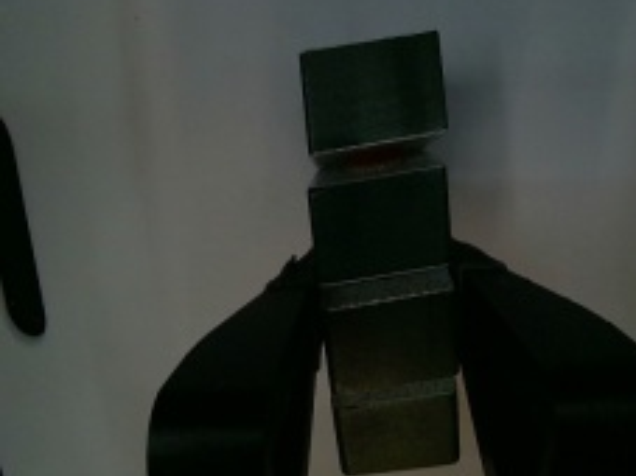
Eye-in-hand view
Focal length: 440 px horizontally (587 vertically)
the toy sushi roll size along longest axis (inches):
1.3
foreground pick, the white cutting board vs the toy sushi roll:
toy sushi roll
